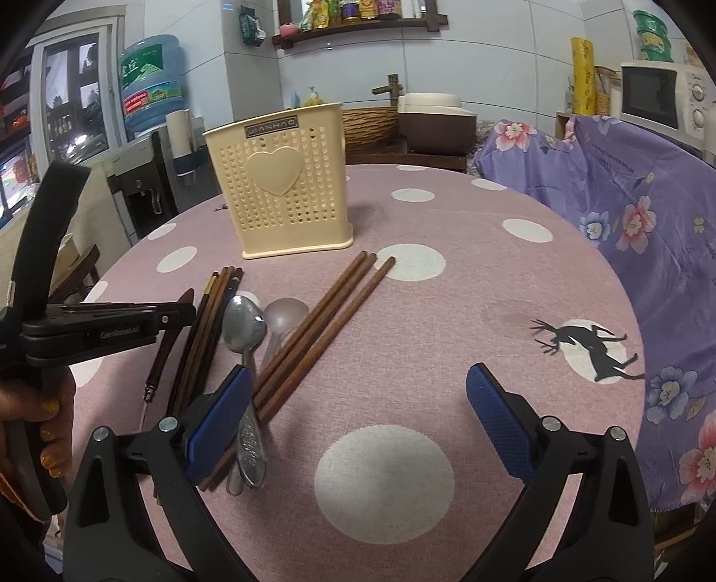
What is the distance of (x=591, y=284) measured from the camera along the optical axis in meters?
0.21

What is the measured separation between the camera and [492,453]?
0.12 m

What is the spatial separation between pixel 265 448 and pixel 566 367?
203 millimetres

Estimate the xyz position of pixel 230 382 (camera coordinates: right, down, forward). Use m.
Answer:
(-0.048, 0.035, 0.092)

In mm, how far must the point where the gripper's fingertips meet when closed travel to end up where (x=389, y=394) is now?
42

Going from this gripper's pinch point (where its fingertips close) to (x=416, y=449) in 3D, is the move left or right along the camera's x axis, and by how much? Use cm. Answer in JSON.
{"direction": "right", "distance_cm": 3.0}

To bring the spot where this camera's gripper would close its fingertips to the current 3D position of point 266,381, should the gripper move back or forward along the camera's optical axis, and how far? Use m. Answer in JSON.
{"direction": "forward", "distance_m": 0.034}

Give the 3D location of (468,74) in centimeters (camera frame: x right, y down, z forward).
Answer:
(46.6, -90.9, 82.9)

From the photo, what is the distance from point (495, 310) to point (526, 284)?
55mm

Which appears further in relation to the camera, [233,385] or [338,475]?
[338,475]

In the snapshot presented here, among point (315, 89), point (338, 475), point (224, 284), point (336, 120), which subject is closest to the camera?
point (338, 475)

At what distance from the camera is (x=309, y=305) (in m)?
0.23

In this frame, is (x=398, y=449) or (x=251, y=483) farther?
(x=398, y=449)

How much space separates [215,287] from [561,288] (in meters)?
0.34

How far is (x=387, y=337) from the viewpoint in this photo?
0.19 metres

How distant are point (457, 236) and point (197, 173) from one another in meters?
1.00

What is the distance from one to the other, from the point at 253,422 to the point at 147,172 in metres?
1.00

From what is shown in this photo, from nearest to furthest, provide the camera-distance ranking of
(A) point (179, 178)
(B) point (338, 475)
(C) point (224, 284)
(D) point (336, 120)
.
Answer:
1. (B) point (338, 475)
2. (D) point (336, 120)
3. (C) point (224, 284)
4. (A) point (179, 178)

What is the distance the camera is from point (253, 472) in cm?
10.5

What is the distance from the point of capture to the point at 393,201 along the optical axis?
409mm

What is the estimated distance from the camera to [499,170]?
638 millimetres

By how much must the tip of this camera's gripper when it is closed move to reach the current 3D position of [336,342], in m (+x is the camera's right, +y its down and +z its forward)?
(-0.017, 0.002, 0.065)

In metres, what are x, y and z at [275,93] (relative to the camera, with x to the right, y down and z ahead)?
(-0.383, -0.906, 0.997)

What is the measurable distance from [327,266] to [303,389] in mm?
141

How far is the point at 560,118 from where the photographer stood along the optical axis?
2.564 ft

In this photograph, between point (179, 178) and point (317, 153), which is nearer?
point (317, 153)

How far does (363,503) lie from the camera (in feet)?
0.34
